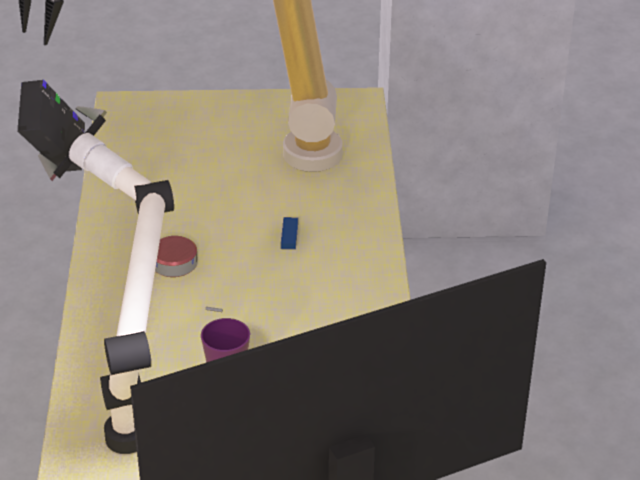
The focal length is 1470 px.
Between the block at (x=289, y=233) and point (x=529, y=472), how far is it, in meters? Answer: 1.08
Is the distance from the camera to the block at (x=289, y=233) smaller than the distance from the camera to point (x=212, y=385)? (yes/no) Answer: No.
what depth is point (x=29, y=226) at
[meters] Answer: 4.18
Work out how far the box at (x=48, y=122) is from the camera's viewpoint. [meters] Answer: 2.46
How much greater is the camera distance to point (x=529, y=472) than to the can at (x=176, y=256), in meters? Answer: 0.83
How far is point (x=296, y=235) from where the picture was taken, in meters? Answer: 2.72
